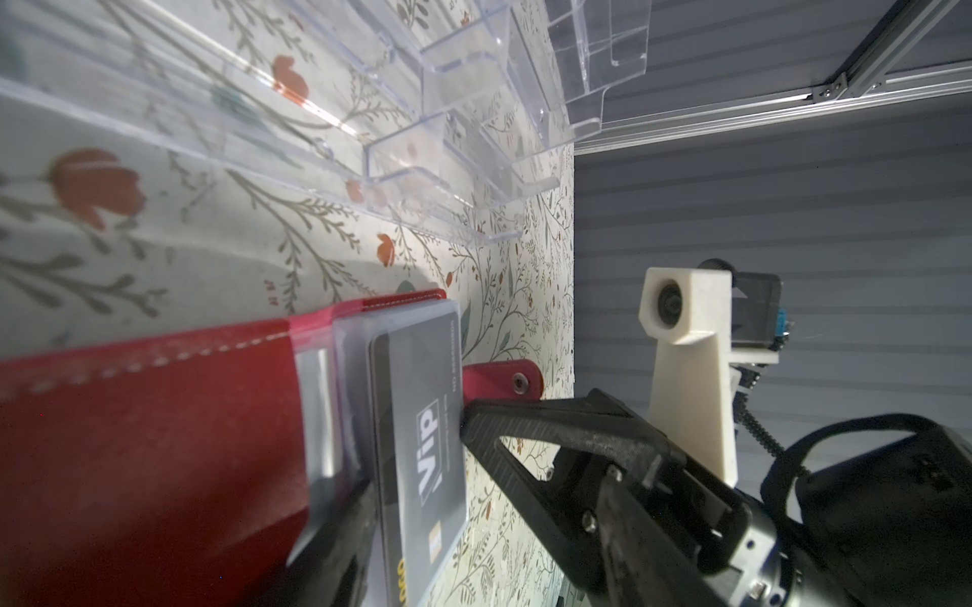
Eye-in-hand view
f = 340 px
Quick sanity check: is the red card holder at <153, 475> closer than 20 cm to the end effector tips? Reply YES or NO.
YES.
